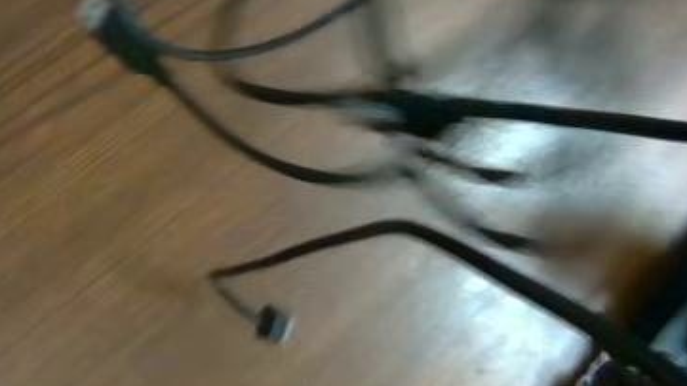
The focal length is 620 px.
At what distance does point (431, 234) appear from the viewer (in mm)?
364

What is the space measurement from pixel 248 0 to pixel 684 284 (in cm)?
34.6

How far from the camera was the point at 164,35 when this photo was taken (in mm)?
291

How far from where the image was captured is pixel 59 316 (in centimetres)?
28.0

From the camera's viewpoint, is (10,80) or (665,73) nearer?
(10,80)

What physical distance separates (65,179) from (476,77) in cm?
23.6

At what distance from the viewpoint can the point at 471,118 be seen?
1.216 ft

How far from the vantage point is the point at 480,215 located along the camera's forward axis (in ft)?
1.240

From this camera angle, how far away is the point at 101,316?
0.945 feet

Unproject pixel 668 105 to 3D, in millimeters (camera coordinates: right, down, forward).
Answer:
(225, -61, 440)

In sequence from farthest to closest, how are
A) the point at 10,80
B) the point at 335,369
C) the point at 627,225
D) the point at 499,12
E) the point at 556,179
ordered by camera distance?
1. the point at 627,225
2. the point at 556,179
3. the point at 499,12
4. the point at 335,369
5. the point at 10,80

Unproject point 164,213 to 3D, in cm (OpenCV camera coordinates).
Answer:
(-8.8, 1.0, 29.7)

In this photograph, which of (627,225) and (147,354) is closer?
(147,354)

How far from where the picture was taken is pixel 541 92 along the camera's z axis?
1.286 feet

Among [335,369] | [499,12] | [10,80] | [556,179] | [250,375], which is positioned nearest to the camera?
[10,80]

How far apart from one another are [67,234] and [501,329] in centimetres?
25.9

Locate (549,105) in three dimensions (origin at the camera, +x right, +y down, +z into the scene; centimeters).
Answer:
(12.8, -5.5, 39.5)

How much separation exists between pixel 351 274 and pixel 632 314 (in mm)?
219

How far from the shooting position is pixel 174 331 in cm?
30.3

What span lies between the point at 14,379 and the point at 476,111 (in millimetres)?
283

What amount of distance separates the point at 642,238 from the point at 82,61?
37.4 cm

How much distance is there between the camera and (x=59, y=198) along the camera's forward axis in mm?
276

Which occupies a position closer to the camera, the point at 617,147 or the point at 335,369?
the point at 335,369
